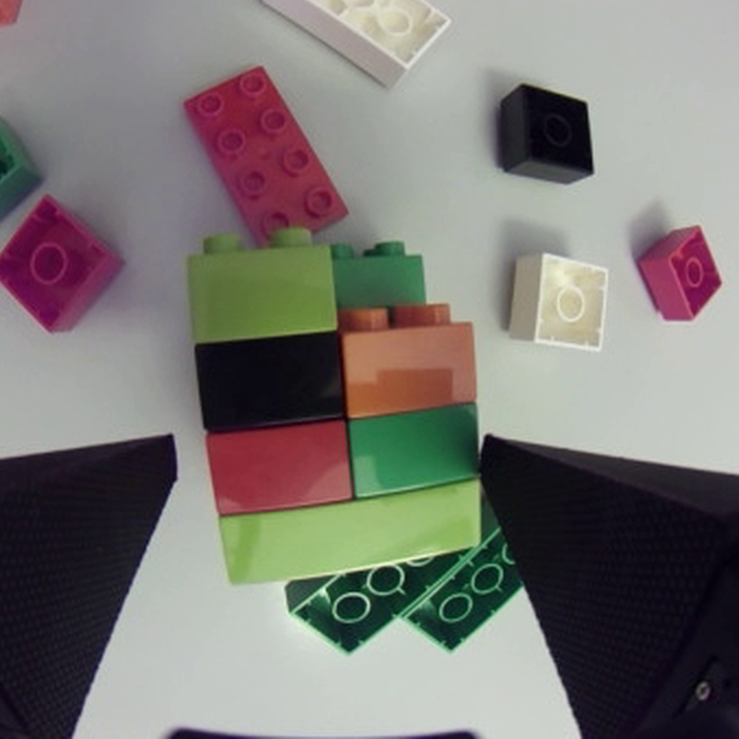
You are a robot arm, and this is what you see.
With the gripper fingers opening to 3.2 cm, is the black block at (x=270, y=379) too wide to fit between them? Return a boolean.
False
If the fingers spread to 3 cm, is the green brick at (x=259, y=289) too wide for them? Return a boolean.
False
where is the green brick at (x=259, y=289) relative to the black block at (x=270, y=379) in camera left/right, up/down, forward/back terms?
Left by 0.2 cm, then up by 1.9 cm, then back by 0.0 cm
